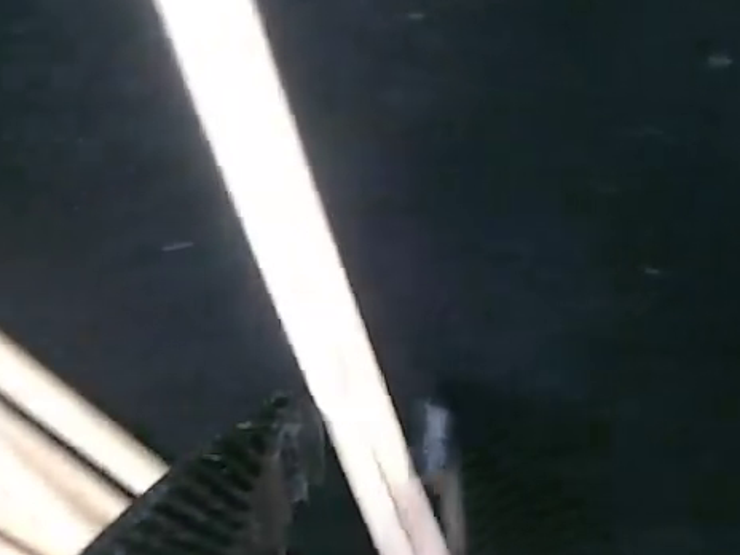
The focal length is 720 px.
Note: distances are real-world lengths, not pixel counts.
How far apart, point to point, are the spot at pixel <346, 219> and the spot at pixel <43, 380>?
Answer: 58 mm.
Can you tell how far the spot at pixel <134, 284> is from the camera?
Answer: 114 mm.
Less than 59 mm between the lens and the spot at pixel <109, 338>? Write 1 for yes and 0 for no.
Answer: 0
